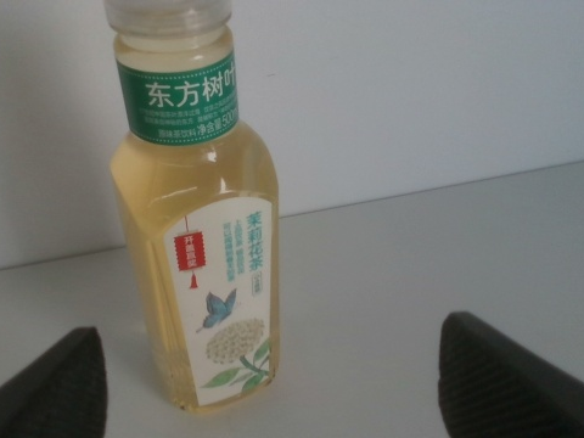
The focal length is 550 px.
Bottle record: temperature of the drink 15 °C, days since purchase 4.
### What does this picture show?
A bottle of pale yellow tea with a green neck label stands on a light grey surface, with two dark gripper fingers at the bottom edge of the view.

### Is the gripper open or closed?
Open

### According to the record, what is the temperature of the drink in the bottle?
15 °C

### The tea bottle @ (192,207) further away than point (6,346)?
no

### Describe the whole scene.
A clear bottle of pale yellow drink stands on a plain grey surface in front of a pale wall. Its labels carry Chinese writing, and the lower one has a blue butterfly, a cluster of white flowers and green leaves. Two dark, blurry gripper fingers reach in from the lower left and lower right.

